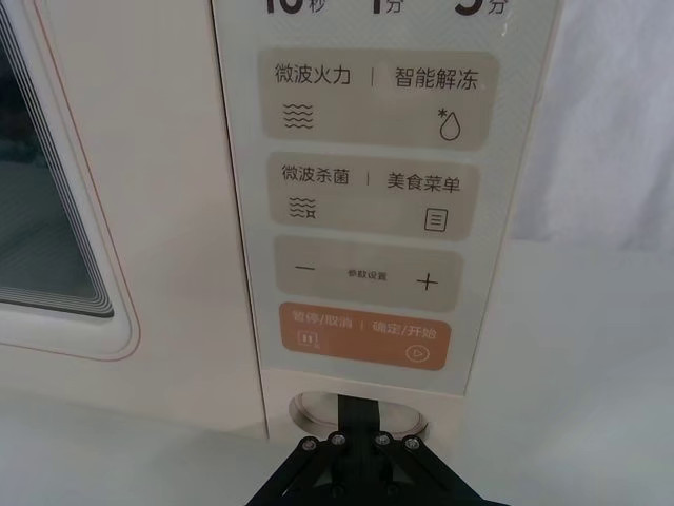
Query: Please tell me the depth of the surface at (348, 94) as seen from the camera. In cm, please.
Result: 10.2
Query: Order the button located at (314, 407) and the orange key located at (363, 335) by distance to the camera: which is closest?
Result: orange key
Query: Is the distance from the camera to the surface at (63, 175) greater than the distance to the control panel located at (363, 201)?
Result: yes
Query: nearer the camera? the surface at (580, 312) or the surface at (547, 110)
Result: surface at (580, 312)
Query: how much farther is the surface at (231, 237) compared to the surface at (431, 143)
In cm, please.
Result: 2.8
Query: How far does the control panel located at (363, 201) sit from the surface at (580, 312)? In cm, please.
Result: 24.7
